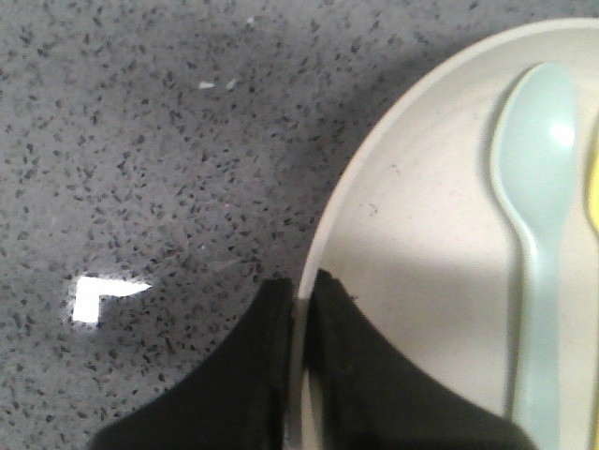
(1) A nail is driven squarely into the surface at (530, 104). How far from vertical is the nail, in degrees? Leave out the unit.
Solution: 18
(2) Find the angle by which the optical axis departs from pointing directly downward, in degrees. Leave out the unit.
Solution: 8
